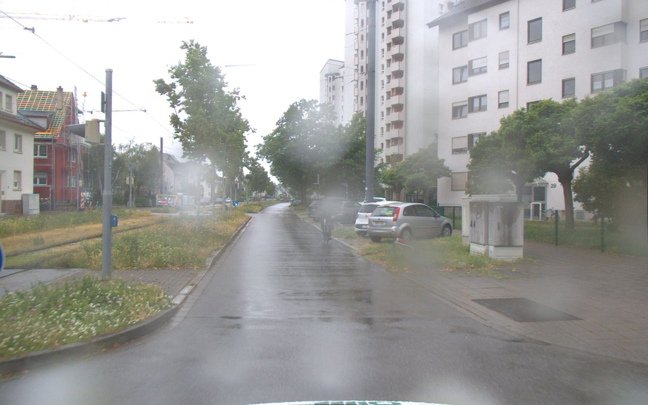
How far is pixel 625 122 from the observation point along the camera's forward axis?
49.0 ft

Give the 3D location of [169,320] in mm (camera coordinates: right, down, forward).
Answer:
(-2036, 1472, 6933)

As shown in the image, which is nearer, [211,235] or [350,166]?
[211,235]

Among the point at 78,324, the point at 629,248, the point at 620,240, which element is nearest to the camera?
the point at 78,324

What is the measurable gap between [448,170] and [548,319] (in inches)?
1486

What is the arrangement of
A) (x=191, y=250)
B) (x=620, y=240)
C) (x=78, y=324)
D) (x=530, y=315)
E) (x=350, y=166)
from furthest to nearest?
(x=350, y=166) → (x=620, y=240) → (x=191, y=250) → (x=530, y=315) → (x=78, y=324)

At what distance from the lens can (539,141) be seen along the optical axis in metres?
20.0

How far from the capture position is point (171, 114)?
19004 mm

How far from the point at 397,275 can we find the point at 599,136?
29.2 feet

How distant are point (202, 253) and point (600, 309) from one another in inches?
364

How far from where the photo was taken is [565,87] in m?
36.2

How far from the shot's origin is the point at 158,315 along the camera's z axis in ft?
19.2

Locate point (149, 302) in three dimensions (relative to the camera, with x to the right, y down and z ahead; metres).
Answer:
(-2.26, 1.23, 6.84)

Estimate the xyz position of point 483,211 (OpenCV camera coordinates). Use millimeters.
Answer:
(4103, 322, 14505)

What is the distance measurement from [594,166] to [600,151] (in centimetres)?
76

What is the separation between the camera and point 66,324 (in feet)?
18.9

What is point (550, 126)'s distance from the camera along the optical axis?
20328 millimetres

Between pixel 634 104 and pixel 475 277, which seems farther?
pixel 634 104

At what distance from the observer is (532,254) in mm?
13937

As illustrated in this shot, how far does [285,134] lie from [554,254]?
63.3 meters

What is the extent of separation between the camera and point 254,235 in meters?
22.0

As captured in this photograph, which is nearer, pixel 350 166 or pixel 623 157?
pixel 623 157

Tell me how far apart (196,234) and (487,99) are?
2971 centimetres
